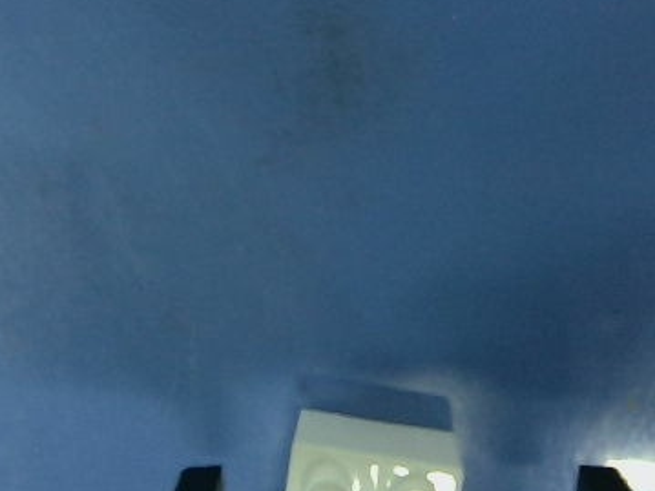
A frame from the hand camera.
Pixel [238, 245] and pixel [648, 37]: distance?
a) 163 millimetres b) 92 millimetres
b)
Pixel [544, 128] — depth?
a) 324 millimetres b) 167 millimetres
b)
Need depth of pixel [473, 159] from the camera.
a) 453 millimetres b) 103 millimetres c) 169 millimetres d) 277 millimetres
c)
What's the depth to pixel [238, 245]?
a) 305 millimetres b) 175 millimetres
b)
How far away does pixel [70, 336] sit from the point where this was shot?
a) 181 millimetres b) 323 millimetres
a)
Along the viewing direction, how far away is pixel [648, 37]?
a) 163 millimetres b) 76 millimetres
a)
i need the depth for pixel [61, 402]
a) 183 millimetres b) 293 millimetres
a)
